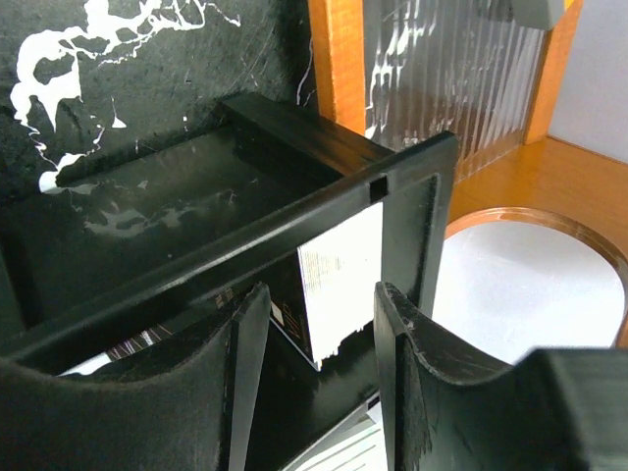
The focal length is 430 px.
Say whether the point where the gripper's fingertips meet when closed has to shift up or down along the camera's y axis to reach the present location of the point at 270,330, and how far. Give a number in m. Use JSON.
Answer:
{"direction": "down", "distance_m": 0.025}

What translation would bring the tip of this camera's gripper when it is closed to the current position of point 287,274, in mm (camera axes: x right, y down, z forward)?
(-12, -5, 8)

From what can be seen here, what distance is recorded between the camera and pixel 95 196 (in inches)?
5.24

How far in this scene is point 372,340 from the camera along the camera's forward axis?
19.5 centimetres

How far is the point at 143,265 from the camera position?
0.108 m

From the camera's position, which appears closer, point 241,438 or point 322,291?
point 241,438

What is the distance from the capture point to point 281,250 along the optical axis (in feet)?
0.335

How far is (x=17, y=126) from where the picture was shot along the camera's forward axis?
0.126 metres

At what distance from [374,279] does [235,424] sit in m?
0.091

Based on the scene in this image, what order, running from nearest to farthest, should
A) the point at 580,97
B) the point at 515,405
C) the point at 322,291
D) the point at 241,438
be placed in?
1. the point at 515,405
2. the point at 241,438
3. the point at 322,291
4. the point at 580,97

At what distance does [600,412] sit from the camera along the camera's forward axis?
0.029 metres

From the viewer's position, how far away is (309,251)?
0.143 meters

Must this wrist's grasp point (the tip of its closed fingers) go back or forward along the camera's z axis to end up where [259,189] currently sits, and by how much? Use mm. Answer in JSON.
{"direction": "back", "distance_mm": 20}

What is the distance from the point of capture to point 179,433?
6.6cm

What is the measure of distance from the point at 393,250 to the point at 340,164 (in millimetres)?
52

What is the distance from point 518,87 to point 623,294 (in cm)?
14.1

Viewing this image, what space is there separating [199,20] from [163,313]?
101 millimetres

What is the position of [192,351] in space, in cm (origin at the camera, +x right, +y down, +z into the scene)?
(-2.3, 2.3, 8.4)

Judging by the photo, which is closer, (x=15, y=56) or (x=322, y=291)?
(x=15, y=56)

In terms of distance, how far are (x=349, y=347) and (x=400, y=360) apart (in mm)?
112

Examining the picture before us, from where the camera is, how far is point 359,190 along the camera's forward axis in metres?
0.109

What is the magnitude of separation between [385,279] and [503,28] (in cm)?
16.2

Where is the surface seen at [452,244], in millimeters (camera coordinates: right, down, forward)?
(115, 8, 346)

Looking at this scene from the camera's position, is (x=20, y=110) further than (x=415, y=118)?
No

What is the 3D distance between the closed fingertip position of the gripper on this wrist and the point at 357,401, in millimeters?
62

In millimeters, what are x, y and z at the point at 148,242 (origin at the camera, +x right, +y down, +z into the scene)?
(-44, 2, 115)

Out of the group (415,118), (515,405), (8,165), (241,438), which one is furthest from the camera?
(415,118)
